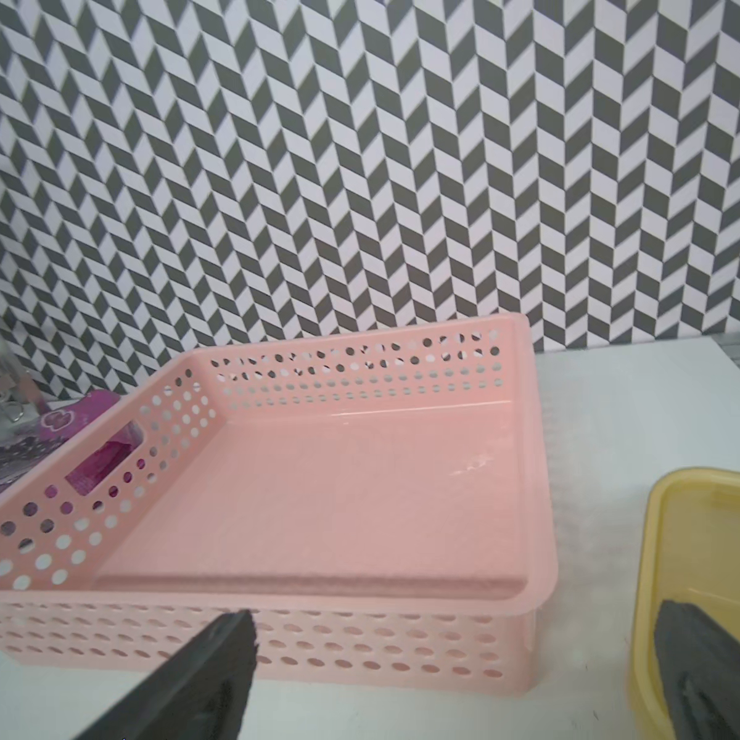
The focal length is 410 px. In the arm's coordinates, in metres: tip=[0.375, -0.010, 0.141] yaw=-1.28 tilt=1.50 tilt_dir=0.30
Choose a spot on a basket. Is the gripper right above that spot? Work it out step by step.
Basket: pixel (327, 491)
Going straight down, the gripper lands: below the picture
Error right in the picture ~ -0.090 m
Error up in the picture ~ 0.181 m
Picture right, in the arm's axes = (cos(yaw), sin(yaw)) = (cos(-1.28), sin(-1.28)) = (0.287, -0.958)
Picture up, in the arm's axes = (-sin(yaw), cos(yaw)) = (0.958, 0.287)
Move = error right * picture right + error up * picture up = -0.090 * (0.287, -0.958) + 0.181 * (0.958, 0.287) = (0.148, 0.138) m
New position = tip + move = (0.375, -0.010) + (0.148, 0.138) = (0.523, 0.128) m
Distance to move = sqrt(0.148**2 + 0.138**2) = 0.202 m
Lined up (within 0.02 m)? 0.202 >= 0.02, so no
